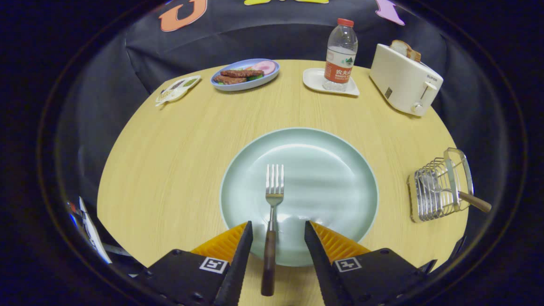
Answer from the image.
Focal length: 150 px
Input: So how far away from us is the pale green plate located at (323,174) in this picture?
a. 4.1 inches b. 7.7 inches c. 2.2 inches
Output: b
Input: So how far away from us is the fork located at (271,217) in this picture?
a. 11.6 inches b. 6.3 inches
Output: b
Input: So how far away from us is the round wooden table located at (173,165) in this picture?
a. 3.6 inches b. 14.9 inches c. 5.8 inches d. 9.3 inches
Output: d
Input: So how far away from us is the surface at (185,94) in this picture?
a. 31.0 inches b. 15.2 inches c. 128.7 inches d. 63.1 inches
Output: b
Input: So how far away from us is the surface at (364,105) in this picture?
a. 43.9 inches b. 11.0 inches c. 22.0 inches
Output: b
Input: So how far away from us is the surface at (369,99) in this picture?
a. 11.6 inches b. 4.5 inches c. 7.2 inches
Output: a
